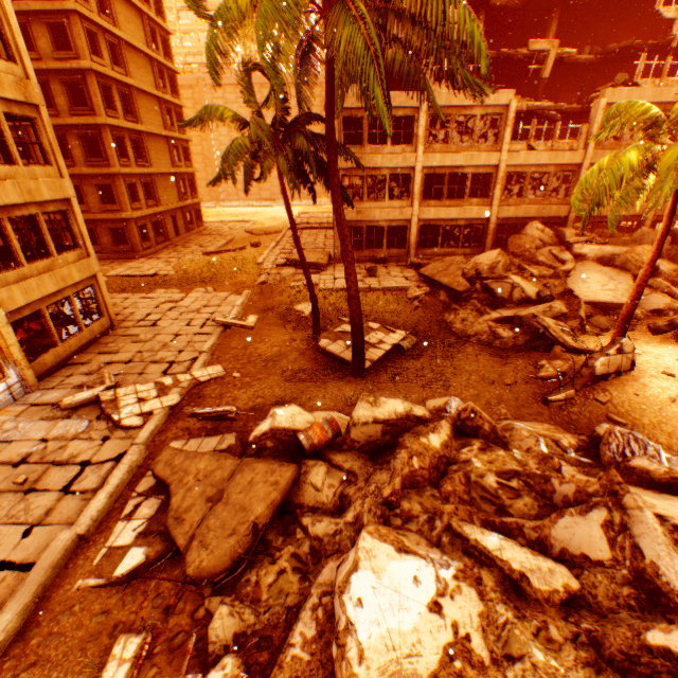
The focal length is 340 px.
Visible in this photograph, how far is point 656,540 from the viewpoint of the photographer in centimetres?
438

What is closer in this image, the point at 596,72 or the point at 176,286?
the point at 176,286

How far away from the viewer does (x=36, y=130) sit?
1200 cm

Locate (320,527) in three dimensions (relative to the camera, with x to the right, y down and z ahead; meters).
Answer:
(-0.33, 3.30, 5.95)

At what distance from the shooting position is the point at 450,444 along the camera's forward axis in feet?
21.9

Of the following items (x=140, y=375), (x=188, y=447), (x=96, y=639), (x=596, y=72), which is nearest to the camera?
(x=96, y=639)

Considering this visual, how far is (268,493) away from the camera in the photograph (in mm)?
5984

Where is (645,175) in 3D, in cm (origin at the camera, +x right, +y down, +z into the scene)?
(1081, -577, 1195)

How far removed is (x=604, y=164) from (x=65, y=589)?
18.7 m

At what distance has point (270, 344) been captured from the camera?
14.0m

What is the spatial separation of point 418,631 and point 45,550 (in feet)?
23.3

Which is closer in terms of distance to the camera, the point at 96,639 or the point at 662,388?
the point at 96,639

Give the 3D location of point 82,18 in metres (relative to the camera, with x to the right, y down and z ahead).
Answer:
(-16.53, -20.62, 21.81)

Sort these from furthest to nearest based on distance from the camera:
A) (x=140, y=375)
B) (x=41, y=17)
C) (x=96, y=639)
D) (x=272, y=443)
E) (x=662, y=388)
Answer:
(x=41, y=17) > (x=140, y=375) > (x=662, y=388) > (x=272, y=443) > (x=96, y=639)

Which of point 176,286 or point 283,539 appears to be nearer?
point 283,539

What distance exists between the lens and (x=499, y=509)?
5.41 m

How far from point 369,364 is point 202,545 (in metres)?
7.50

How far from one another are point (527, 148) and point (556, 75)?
1159 cm

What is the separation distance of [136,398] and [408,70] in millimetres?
12563

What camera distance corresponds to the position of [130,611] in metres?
5.50

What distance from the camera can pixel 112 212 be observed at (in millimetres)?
26391

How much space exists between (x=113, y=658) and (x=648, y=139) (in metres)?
19.6

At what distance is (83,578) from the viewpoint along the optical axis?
6020 mm
